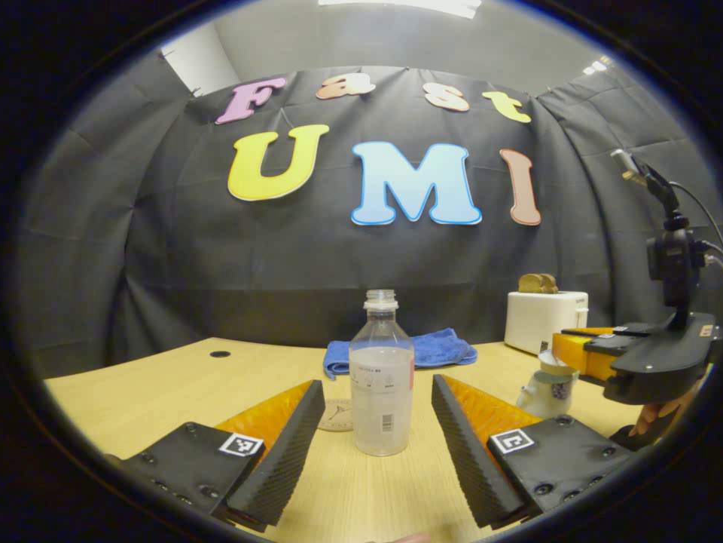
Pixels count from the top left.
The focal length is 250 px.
How far into the scene is the surface at (240,301), counting from the camera (centimeters)? Leave out the unit.
67.4

which is nearer, the surface at (303,151) or the surface at (231,387)
surface at (231,387)

Is the surface at (224,235) less than 100 centimeters from the camera? (yes/no)
yes

Compute the norm of the vector from the surface at (224,235) to the surface at (261,327). Use centimeters. Leave out the unit.
35.3

Depth of the surface at (267,262) from the viewer (centimeters)? Leave out the unit.
67.7

What depth would a depth sensor at the camera report for the surface at (261,327) (centimeters)? Leave out the unit.
67.2

From the camera, how far is the surface at (365,167) (centimeters)? Leave out the unit.
69.3

